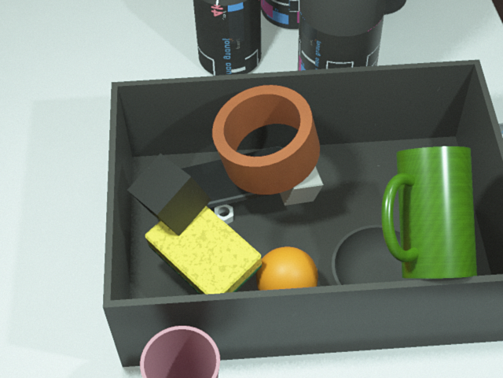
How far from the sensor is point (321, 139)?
0.99m

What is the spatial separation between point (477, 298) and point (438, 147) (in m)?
0.14

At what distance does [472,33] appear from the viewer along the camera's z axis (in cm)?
110.4

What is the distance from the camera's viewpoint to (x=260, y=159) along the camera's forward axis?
2.723ft

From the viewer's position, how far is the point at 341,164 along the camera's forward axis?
38.76 inches

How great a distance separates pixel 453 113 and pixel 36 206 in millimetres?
467

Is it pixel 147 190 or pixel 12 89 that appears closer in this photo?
pixel 147 190

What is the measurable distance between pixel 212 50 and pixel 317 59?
0.16 metres

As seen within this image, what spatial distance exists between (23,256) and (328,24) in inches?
15.57

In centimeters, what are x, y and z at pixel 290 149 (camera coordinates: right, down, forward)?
(3.6, -3.7, 82.9)

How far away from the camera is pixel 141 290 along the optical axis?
0.90 meters

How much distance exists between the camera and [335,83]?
0.92 m

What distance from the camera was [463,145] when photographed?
3.197ft

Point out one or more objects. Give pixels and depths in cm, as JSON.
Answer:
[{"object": "nut", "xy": [225, 209], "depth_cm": 94.7}]

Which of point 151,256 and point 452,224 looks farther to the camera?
point 151,256

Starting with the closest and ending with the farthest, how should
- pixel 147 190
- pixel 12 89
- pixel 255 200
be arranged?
pixel 147 190, pixel 255 200, pixel 12 89

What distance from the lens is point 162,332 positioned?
0.76 meters

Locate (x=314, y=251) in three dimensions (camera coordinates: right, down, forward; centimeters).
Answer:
(6.6, 6.5, 91.9)
